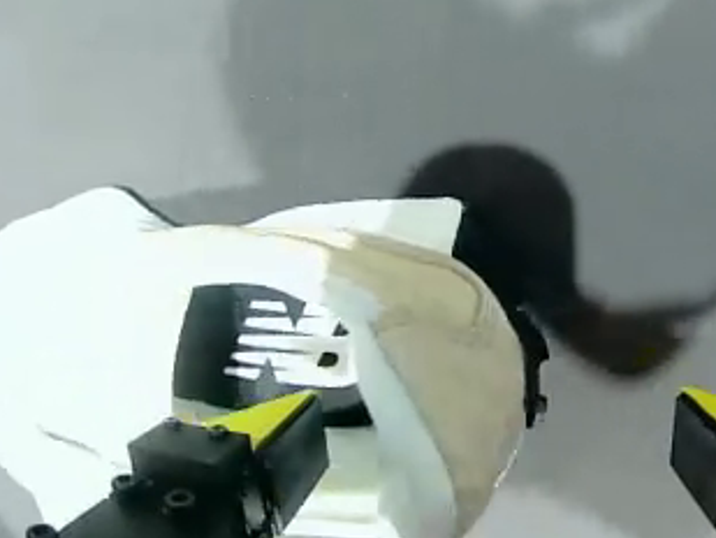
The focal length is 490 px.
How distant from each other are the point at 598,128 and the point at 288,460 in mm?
155

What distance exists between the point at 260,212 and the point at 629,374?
167 mm

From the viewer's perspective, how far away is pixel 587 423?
18.7cm

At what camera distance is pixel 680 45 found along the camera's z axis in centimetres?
14.9

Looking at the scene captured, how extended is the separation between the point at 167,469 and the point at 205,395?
140 mm

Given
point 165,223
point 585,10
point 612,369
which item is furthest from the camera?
point 165,223

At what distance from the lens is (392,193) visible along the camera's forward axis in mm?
186

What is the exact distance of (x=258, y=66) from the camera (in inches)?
7.40

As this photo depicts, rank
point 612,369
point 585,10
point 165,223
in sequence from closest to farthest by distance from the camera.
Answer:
point 585,10
point 612,369
point 165,223

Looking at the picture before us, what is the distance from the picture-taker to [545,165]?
6.75 inches

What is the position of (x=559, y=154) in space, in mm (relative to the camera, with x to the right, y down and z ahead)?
(75, -43, 169)

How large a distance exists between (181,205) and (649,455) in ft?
0.78

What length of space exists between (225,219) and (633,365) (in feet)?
0.59

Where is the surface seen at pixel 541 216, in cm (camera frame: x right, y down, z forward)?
(6.9, -2.0, 17.5)

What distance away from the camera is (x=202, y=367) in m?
0.21

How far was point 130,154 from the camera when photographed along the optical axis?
0.683 ft

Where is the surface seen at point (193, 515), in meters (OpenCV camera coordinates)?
(-0.029, 0.040, 0.071)

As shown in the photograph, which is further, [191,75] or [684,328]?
[191,75]

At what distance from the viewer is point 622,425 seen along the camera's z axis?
0.18 metres

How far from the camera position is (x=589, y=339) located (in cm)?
18.0

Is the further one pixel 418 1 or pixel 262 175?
pixel 262 175

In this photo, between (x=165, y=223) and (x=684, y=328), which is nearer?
(x=684, y=328)

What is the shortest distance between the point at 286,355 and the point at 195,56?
0.13m
